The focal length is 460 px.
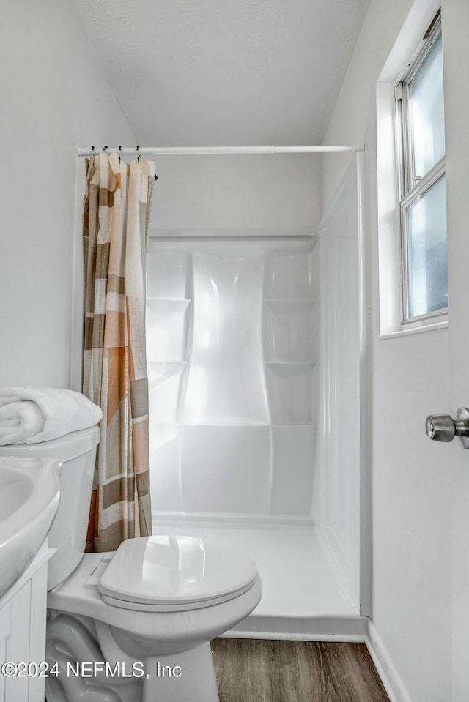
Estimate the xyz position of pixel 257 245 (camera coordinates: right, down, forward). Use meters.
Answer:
(0.15, -0.67, 2.94)

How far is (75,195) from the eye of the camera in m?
1.81

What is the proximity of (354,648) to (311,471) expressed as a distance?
1241mm

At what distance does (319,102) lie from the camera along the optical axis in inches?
96.1

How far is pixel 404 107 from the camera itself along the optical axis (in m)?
1.58

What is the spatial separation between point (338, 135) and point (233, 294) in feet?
3.58

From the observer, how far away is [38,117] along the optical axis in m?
1.48

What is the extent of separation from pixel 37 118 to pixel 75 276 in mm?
553

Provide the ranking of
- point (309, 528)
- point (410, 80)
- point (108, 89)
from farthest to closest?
point (309, 528), point (108, 89), point (410, 80)

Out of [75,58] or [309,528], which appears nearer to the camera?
[75,58]

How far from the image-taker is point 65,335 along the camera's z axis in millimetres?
1731

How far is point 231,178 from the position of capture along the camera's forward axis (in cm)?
293

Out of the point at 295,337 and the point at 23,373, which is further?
the point at 295,337

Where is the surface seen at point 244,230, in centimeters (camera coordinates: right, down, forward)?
(6, -75, 289)

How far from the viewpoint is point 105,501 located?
65.9 inches

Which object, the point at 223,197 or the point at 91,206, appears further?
the point at 223,197

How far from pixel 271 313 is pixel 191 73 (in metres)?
1.39

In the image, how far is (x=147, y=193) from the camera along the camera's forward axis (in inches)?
71.7

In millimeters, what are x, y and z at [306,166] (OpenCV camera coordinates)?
(455, -1165, 2928)

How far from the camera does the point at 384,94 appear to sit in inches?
64.5

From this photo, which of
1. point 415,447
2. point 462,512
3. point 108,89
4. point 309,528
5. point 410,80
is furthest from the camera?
point 309,528

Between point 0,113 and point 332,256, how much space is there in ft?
5.44

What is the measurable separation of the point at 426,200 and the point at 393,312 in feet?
1.26
